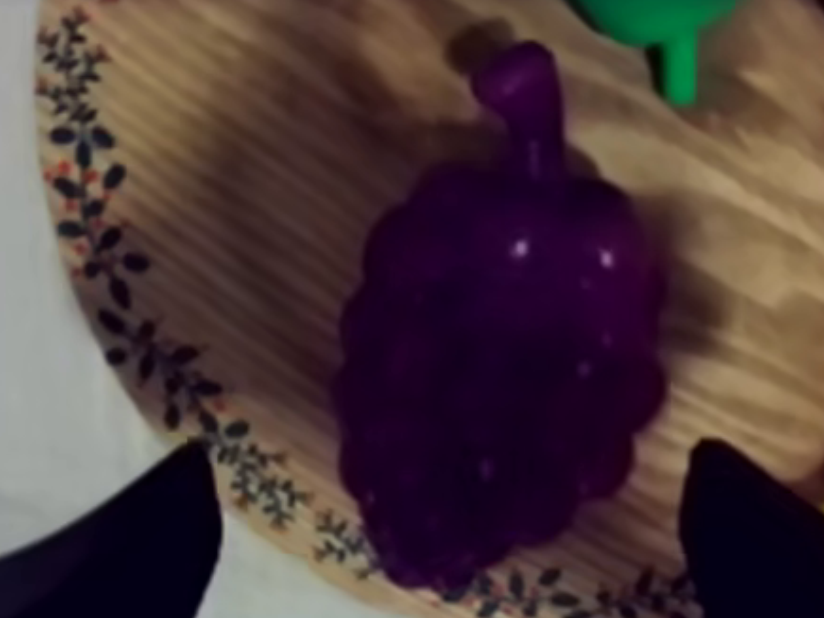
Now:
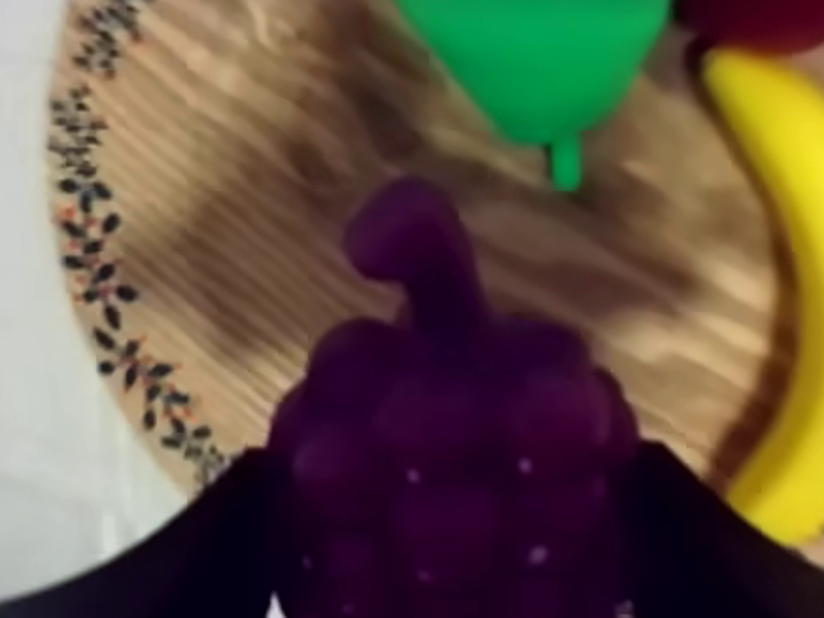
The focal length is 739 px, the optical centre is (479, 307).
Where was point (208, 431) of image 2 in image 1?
[246, 427]
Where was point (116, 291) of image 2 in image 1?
[123, 261]
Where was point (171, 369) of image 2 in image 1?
[196, 353]
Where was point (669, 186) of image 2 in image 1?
[789, 96]
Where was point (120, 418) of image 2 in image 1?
[135, 414]
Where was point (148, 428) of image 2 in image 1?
[171, 426]
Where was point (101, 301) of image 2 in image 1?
[105, 274]
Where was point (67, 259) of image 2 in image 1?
[62, 226]
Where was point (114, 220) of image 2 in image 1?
[118, 172]
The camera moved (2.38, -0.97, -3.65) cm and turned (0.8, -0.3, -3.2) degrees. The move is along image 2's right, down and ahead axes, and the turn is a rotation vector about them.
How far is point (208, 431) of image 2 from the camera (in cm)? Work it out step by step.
Match in image 1: (246, 427)
Lens distortion: too large to triangulate
Estimated depth ≈ 22.0 cm
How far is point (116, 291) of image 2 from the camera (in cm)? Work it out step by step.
Match in image 1: (123, 261)
Lens distortion: too large to triangulate
Estimated depth ≈ 20.7 cm
